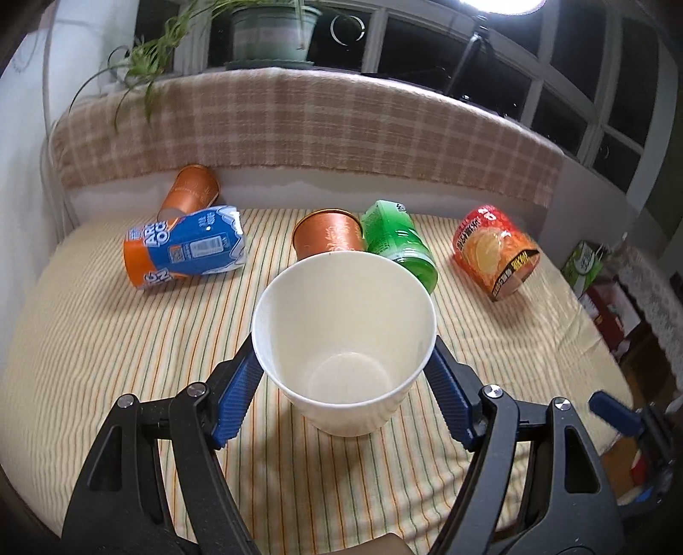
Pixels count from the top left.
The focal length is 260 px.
Input: how far away is the point at (471, 82) from the camera in this shot
Report lengths in mm. Format: JSON
Output: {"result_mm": 869}
Input: Camera-wise, the point at (263, 77) or the point at (281, 191), which is closer? Format: JSON
Output: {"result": "point at (263, 77)"}
Input: From where this photo was taken, how far away is the point at (548, 356)? Report lengths in mm. Format: JSON
Output: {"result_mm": 219}
Input: How far is the point at (356, 484) from the point at (417, 488)? Report lengths in mm. Format: JSON
Output: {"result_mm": 43}
